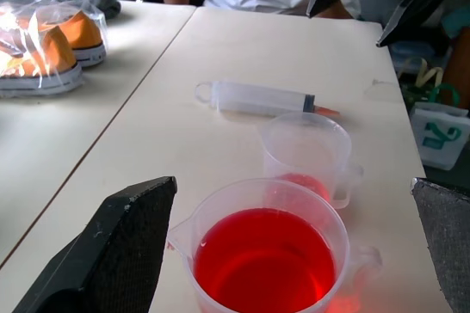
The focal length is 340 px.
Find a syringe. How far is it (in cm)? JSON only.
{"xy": [259, 100], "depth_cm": 43.5}
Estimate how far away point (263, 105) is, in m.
0.43
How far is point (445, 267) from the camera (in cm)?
8.0
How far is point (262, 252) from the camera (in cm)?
24.8
